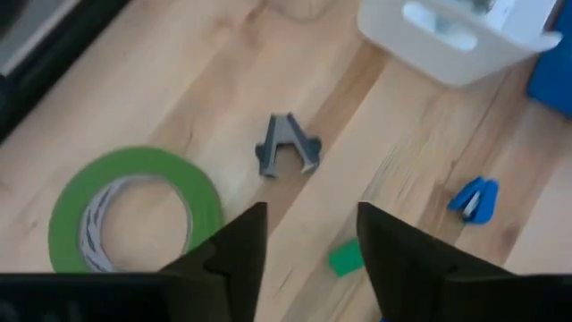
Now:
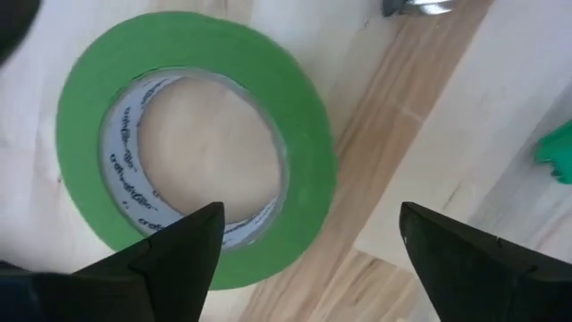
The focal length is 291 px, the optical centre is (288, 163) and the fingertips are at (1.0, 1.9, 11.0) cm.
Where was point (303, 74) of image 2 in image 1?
[216, 190]
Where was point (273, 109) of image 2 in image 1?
[192, 204]
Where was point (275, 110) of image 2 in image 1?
[193, 205]
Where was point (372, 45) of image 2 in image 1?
[251, 186]
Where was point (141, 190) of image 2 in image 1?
[94, 239]
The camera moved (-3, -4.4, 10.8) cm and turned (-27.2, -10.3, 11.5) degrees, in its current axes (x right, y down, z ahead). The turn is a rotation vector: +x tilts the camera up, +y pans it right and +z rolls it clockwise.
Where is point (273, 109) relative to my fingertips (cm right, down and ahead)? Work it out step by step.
In image 1: (192, 204)
Lens distortion: small
Without the rotation = (192, 204) rotated by (27.2, 10.3, -11.5) degrees = (241, 77)
Shift in x = 241 − 273 = -32 px
Pixels from centre = 241 − 288 = -47 px
Depth = (focal length × move right − pixels from centre × move ahead) ÷ shift = (291 × (-3) − (-47) × 10.8) ÷ (-32) = (-873 − (-507.6)) ÷ (-32) = -365.4 ÷ (-32) = 11.4 cm
Right of the camera = (x − centre x) × depth ÷ focal length = (273 − 288) × 11.4 ÷ 291 = -0.6 cm
Down from the camera = (y − centre y) × depth ÷ focal length = (109 − 163) × 11.4 ÷ 291 = -2.1 cm
From the fingertips = (right, down, depth) − fingertips = (-0.6, -2.1, 11.4) − (1.0, 1.9, 11.0) = (-1.6, -4.0, 0.4) cm
Would closing now pinch that exact spot? no
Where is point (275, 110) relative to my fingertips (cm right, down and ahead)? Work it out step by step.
In image 1: (193, 205)
Lens distortion: small
Without the rotation = (193, 205) rotated by (27.2, 10.3, -11.5) degrees = (243, 78)
Shift in x = 243 − 275 = -32 px
Pixels from centre = 243 − 288 = -45 px
Depth = (focal length × move right − pixels from centre × move ahead) ÷ shift = (291 × (-3) − (-45) × 10.8) ÷ (-32) = (-873 − (-486)) ÷ (-32) = -387 ÷ (-32) = 12.1 cm
Right of the camera = (x − centre x) × depth ÷ focal length = (275 − 288) × 12.1 ÷ 291 = -0.5 cm
Down from the camera = (y − centre y) × depth ÷ focal length = (110 − 163) × 12.1 ÷ 291 = -2.2 cm
From the fingertips = (right, down, depth) − fingertips = (-0.5, -2.2, 12.1) − (1.0, 1.9, 11.0) = (-1.5, -4.1, 1.1) cm
Would closing now pinch that exact spot? no
